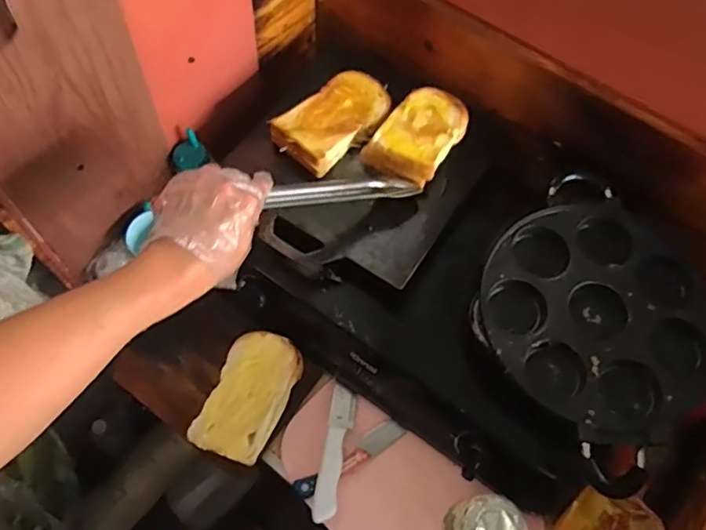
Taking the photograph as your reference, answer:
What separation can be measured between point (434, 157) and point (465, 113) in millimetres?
95

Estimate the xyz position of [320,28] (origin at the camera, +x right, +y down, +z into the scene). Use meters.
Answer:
(-0.053, -0.386, 0.919)

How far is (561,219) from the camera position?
71.2 centimetres

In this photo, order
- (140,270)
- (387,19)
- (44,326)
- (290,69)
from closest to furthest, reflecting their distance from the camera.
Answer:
(44,326) < (140,270) < (387,19) < (290,69)

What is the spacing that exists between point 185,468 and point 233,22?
919mm

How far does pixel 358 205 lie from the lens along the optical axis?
2.471ft

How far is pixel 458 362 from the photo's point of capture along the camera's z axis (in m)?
0.747

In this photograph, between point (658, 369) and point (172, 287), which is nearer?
point (172, 287)

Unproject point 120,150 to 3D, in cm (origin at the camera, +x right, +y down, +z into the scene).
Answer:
(-29.3, -14.5, 70.9)

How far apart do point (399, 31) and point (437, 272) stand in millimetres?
362

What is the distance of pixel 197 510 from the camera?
1133 mm

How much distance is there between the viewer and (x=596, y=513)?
2.308ft

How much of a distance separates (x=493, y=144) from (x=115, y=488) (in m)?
0.973

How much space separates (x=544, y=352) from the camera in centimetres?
65.0

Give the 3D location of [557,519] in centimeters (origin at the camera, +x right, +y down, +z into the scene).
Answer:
(24.8, 30.9, 68.4)

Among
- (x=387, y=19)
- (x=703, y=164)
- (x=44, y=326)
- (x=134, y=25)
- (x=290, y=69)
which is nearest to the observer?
(x=44, y=326)

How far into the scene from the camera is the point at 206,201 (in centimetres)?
50.1

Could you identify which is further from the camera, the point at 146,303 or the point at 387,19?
the point at 387,19

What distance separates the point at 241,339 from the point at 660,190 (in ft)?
1.862

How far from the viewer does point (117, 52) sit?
2.022 feet

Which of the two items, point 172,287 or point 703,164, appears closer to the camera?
point 172,287

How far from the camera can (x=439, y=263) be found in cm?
74.9

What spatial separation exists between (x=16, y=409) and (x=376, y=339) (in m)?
0.434
